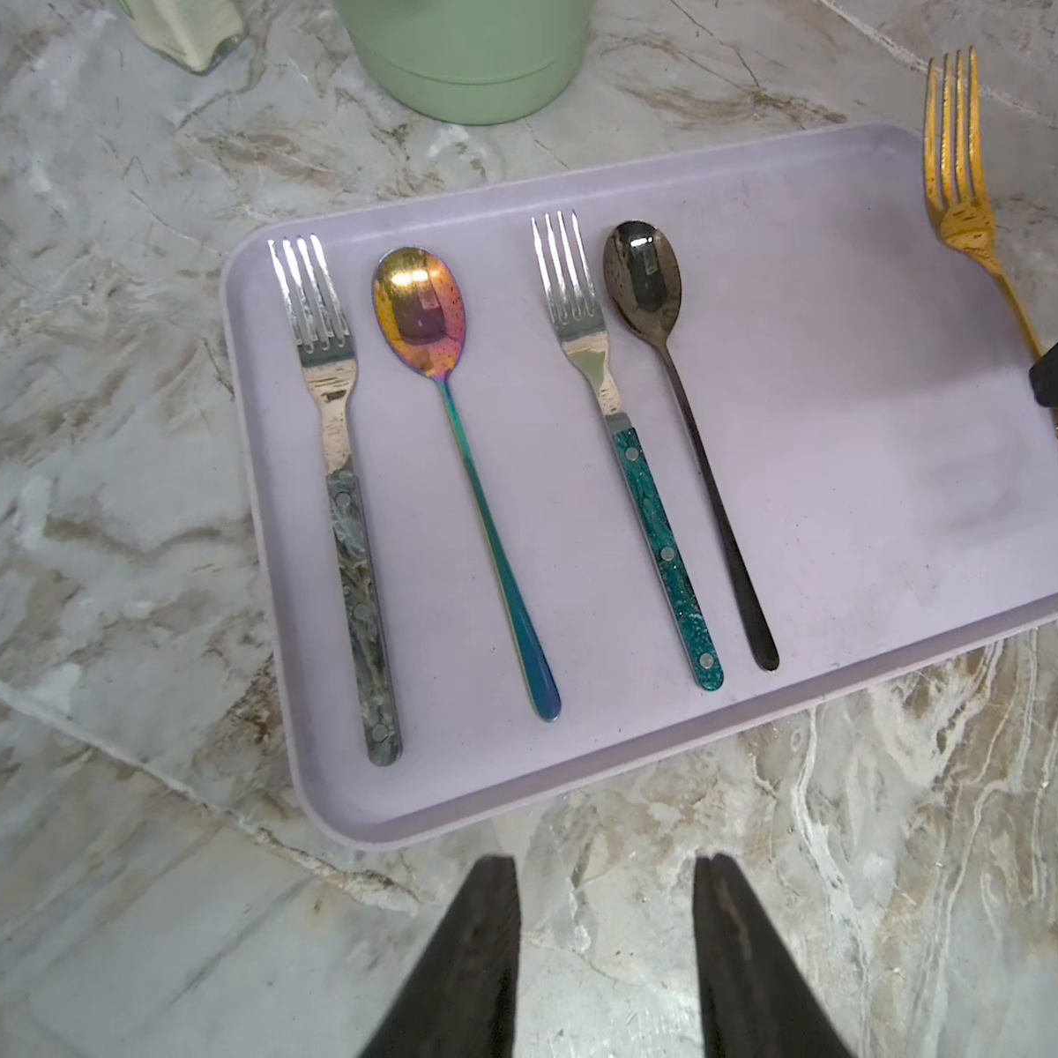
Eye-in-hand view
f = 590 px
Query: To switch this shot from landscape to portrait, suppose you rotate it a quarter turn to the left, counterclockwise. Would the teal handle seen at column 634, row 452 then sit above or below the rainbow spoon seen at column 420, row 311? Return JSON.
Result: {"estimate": "above"}
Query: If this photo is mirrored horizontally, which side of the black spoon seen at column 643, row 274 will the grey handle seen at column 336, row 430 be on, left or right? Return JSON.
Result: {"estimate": "right"}
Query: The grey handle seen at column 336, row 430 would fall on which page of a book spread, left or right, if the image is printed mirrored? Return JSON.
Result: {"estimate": "right"}
